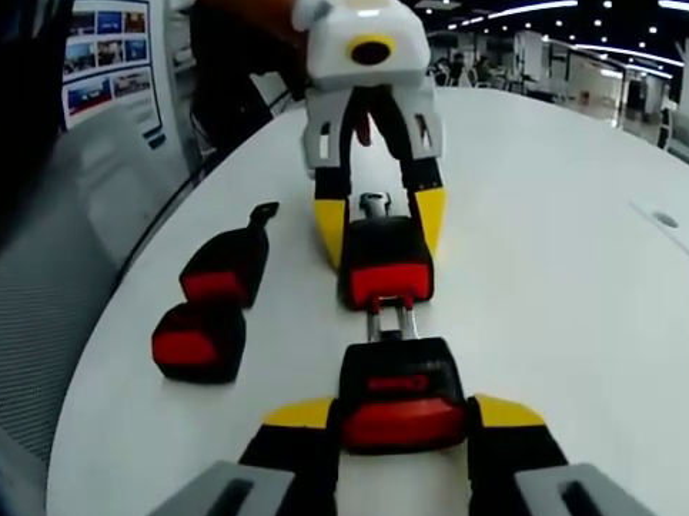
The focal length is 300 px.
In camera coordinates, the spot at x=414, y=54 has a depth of 137 mm.
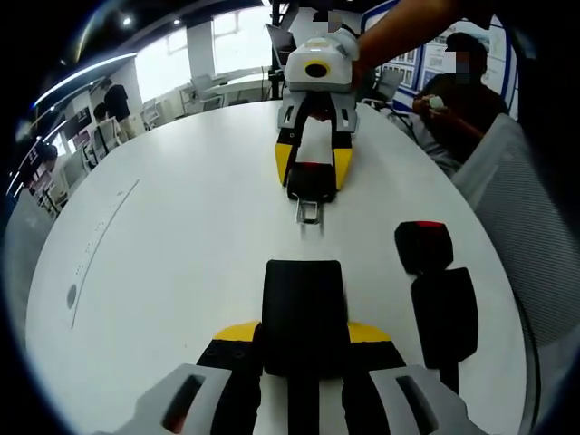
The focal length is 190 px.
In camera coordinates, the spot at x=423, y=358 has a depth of 98 mm.
